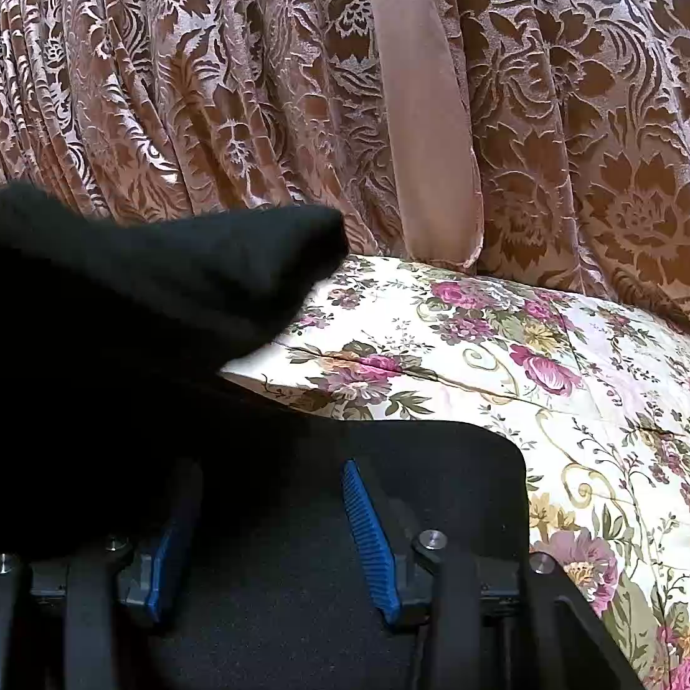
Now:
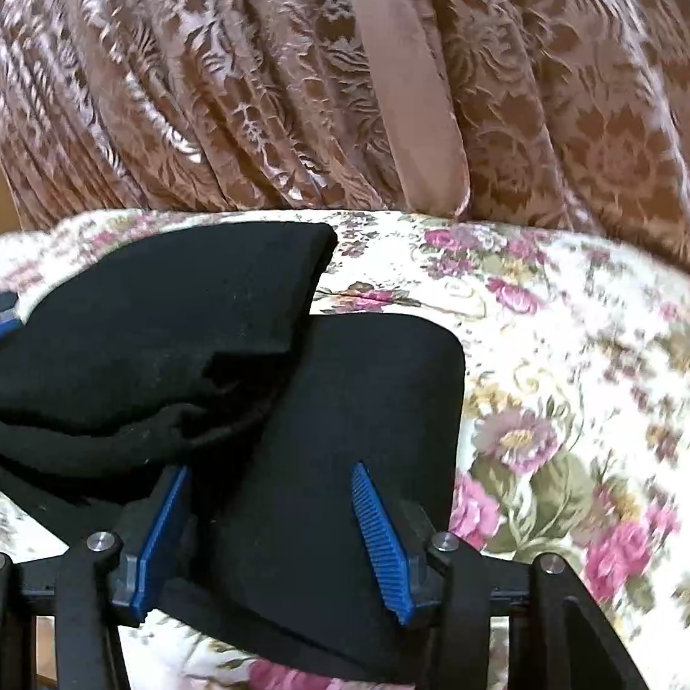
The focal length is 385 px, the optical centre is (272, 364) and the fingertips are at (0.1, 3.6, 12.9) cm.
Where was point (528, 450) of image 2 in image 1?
[587, 590]
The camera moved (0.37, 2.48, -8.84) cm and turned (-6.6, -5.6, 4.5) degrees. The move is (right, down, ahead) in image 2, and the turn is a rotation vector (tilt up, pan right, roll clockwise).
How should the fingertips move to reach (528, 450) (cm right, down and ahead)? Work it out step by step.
Match in image 1: (587, 590)
Lens distortion: too large to triangulate
Depth by eye ≈ 18.5 cm
Right of the camera ≈ 15.0 cm
Down from the camera ≈ 5.0 cm
Offset = (right, down, depth) - fingertips = (15.0, 5.0, 18.5) - (0.1, 3.6, 12.9) = (14.9, 1.4, 5.6) cm
Between the fingers? no
